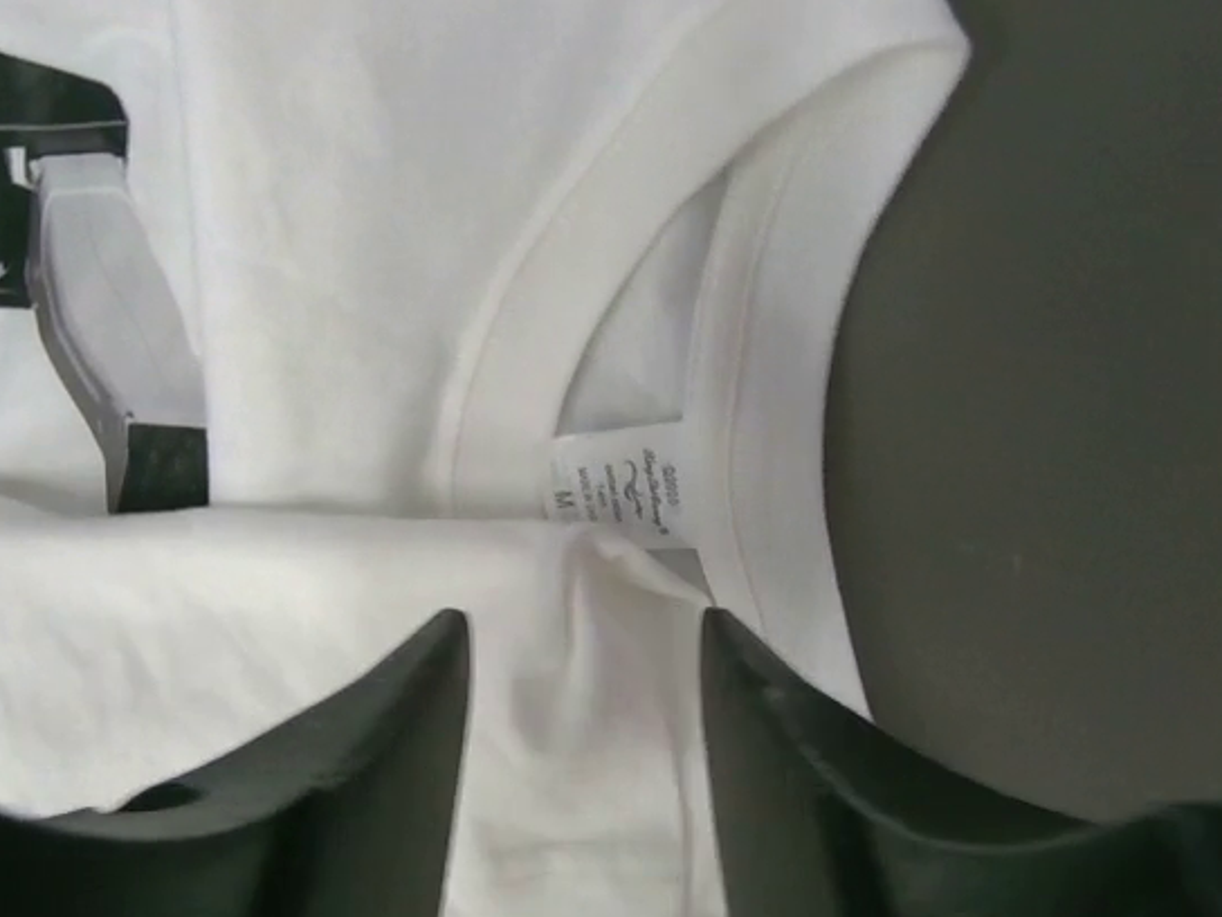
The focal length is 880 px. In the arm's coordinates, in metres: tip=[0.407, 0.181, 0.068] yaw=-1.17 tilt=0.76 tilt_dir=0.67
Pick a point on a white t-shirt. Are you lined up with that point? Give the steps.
White t-shirt: at (475, 212)
Going straight down, the gripper lands at: (638, 568)
Offset right in the image ≈ -0.036 m
Offset up in the image ≈ 0.076 m
Image right, in the arm's axes = (cos(yaw), sin(yaw)) = (cos(-1.17), sin(-1.17)) = (0.390, -0.921)
Image up, in the arm's axes = (-sin(yaw), cos(yaw)) = (0.921, 0.390)
Move = offset right × image right + offset up × image up = -0.036 × (0.390, -0.921) + 0.076 × (0.921, 0.390) = (0.056, 0.063) m
New position = tip + move = (0.407, 0.181) + (0.056, 0.063) = (0.463, 0.244) m
Length of the move = √(0.056² + 0.063²) = 0.084 m
Lined up (within 0.02 m)? 0.084 ≥ 0.02, so no
